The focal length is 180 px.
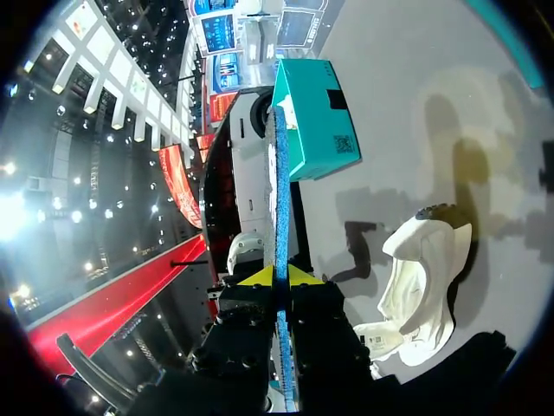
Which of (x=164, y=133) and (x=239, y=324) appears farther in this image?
(x=164, y=133)

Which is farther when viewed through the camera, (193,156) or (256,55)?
(193,156)

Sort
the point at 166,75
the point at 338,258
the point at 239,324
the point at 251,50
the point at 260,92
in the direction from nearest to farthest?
1. the point at 239,324
2. the point at 338,258
3. the point at 260,92
4. the point at 251,50
5. the point at 166,75

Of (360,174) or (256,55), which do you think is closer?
(360,174)

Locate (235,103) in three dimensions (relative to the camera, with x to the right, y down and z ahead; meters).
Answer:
(-0.742, -1.583, 2.674)

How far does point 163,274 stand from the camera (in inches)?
196.63

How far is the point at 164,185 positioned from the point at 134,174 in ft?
4.390

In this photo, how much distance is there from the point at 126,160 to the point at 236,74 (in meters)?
4.712

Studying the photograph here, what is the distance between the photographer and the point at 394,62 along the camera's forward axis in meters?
0.198

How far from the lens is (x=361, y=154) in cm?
38.7

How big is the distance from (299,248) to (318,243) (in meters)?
2.014

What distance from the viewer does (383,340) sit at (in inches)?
6.85

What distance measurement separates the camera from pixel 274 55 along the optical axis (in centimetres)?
419.6

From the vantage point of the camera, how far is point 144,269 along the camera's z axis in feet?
13.965

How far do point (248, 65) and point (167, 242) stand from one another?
6825mm

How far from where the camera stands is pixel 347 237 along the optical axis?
0.527m

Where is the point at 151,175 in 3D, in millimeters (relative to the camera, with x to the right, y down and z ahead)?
(-4484, -839, 5213)

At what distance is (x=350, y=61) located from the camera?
1.026ft

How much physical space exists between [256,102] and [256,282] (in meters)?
3.079

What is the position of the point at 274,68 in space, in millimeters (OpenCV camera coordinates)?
(-185, -4032, 4588)

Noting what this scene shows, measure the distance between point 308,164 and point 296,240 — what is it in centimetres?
249.6

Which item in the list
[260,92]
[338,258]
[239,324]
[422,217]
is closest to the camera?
[239,324]

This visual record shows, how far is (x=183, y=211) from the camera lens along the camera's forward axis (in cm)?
570.4
